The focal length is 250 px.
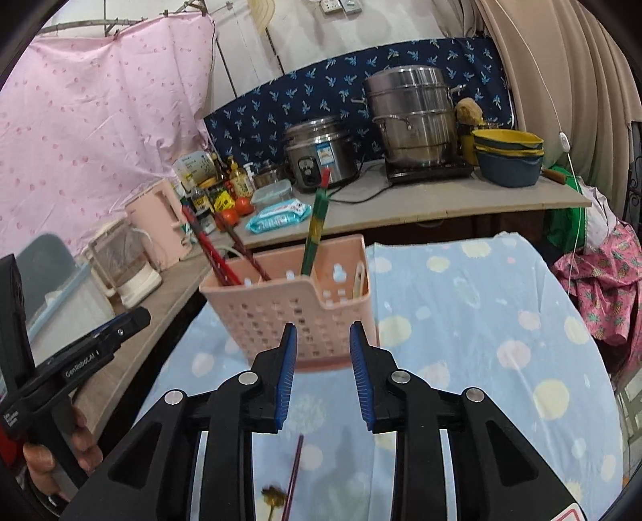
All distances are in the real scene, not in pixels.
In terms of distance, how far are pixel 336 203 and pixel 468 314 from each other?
0.519 m

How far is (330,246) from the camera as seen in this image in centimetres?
27.2

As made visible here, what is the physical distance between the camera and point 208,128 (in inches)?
41.23

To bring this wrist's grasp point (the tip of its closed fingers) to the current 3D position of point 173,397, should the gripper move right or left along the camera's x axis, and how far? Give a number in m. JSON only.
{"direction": "left", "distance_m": 0.049}

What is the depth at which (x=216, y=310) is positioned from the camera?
0.269 metres

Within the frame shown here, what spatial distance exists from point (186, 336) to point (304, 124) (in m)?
0.731

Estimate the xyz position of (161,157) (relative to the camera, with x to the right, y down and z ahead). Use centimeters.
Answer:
(-70.6, -49.2, 84.2)

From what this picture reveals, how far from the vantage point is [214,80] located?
95.5 cm

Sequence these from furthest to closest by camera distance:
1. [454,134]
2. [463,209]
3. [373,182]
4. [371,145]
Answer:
[371,145] → [373,182] → [454,134] → [463,209]

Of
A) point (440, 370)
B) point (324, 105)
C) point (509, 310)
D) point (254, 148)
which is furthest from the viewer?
point (254, 148)

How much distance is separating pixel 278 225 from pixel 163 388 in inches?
20.02

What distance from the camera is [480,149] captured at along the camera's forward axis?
1.750 feet

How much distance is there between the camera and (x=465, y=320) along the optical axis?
11.46 inches

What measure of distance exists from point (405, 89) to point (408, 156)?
0.212 m

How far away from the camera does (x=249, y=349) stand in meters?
0.302

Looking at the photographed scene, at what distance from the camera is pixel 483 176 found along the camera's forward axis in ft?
2.032

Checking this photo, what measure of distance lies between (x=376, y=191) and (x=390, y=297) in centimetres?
45.1

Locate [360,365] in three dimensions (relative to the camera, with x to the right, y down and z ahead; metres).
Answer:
(0.014, 0.037, 0.089)

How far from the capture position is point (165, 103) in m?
0.744

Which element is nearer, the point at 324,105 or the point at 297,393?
the point at 297,393

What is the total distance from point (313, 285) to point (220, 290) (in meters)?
0.100

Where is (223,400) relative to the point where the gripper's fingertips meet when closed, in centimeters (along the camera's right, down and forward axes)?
(-3.2, 0.4, -6.5)

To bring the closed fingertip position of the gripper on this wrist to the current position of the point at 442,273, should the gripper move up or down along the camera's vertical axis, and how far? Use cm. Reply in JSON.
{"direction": "up", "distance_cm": 3.0}

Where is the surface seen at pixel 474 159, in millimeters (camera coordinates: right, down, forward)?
(535, -387, 697)

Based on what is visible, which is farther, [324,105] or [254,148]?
[254,148]

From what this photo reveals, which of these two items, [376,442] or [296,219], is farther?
[296,219]

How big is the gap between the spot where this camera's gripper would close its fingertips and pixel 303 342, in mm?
154
